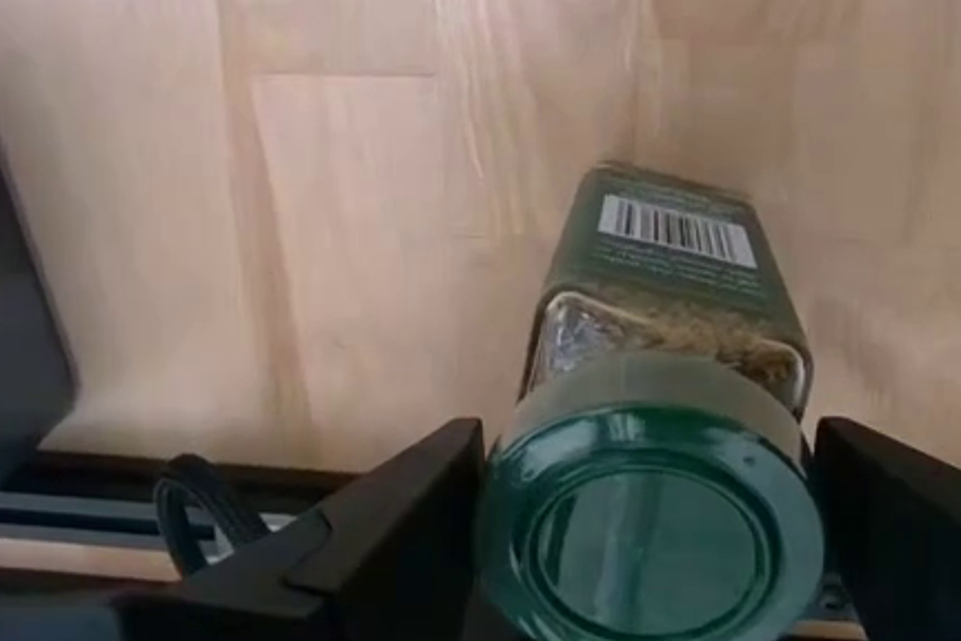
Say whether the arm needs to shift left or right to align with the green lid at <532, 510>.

left

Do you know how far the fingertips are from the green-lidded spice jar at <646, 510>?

25 mm

